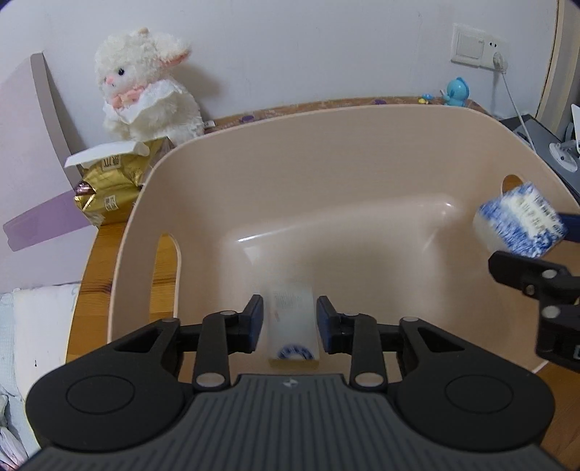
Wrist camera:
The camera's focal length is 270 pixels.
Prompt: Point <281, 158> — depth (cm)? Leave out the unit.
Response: 21.4

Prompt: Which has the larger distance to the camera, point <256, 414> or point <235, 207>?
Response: point <235, 207>

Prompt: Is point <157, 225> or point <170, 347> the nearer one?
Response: point <170, 347>

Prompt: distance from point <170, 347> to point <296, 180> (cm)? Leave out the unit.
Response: 18.3

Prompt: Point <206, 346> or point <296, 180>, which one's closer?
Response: point <206, 346>

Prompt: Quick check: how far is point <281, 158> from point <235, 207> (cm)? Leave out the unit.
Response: 6.3

